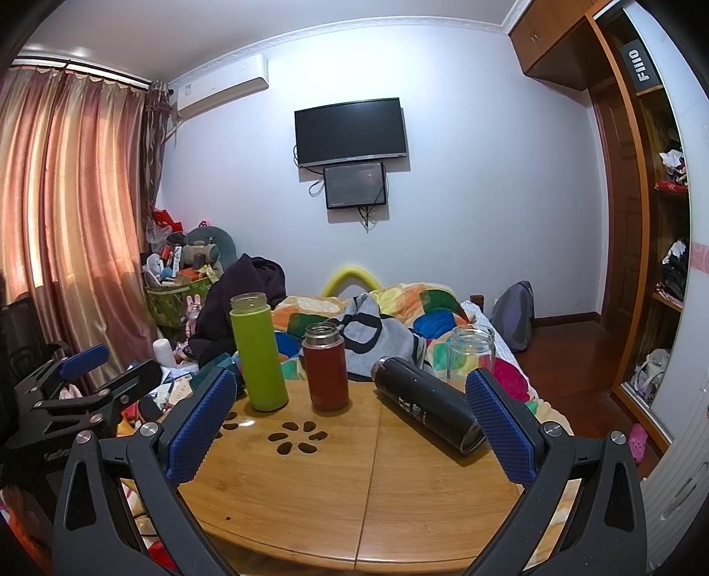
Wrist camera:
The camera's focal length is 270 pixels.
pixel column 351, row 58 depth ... 1459 millimeters.
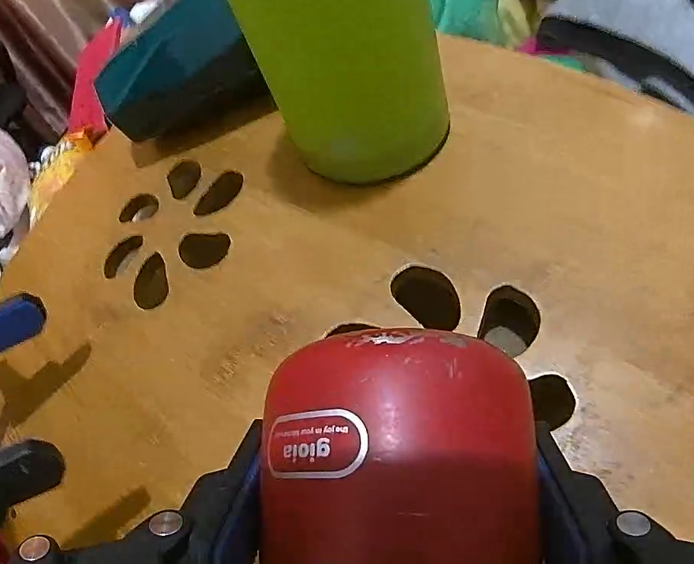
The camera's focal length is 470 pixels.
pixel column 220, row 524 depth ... 75 millimeters.
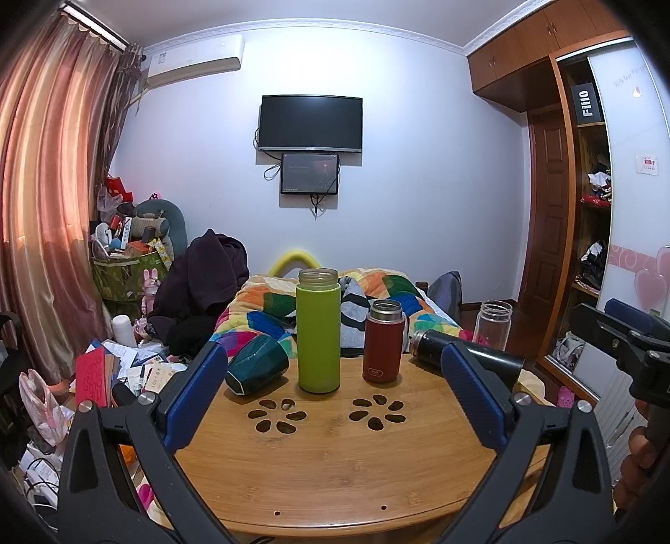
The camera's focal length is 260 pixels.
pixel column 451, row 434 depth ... 250 millimeters.
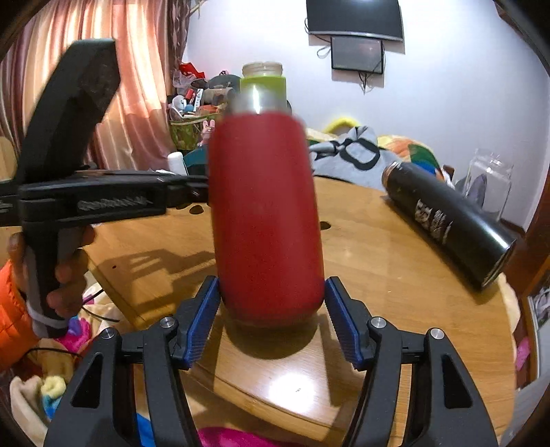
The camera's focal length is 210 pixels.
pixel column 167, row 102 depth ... 1619 millimeters.
